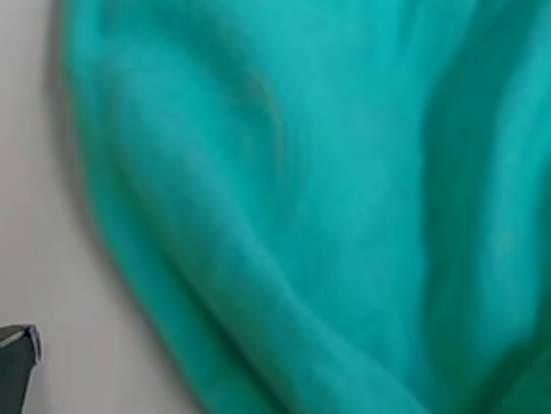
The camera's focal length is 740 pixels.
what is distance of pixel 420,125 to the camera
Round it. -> 5in
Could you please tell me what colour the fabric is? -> Teal green
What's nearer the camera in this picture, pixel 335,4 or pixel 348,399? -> Pixel 348,399
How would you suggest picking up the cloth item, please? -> Gently pinch a raised fold
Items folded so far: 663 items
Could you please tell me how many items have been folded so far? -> So far, 663 items have been folded.
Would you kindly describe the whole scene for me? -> A piece of teal-green fabric with soft folds fills most of the view, lying against a plain light grey surface. A dark, angular object, possibly part of the gripper, shows at the lower left corner. The picture is somewhat blurry.
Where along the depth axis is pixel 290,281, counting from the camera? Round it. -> 4in
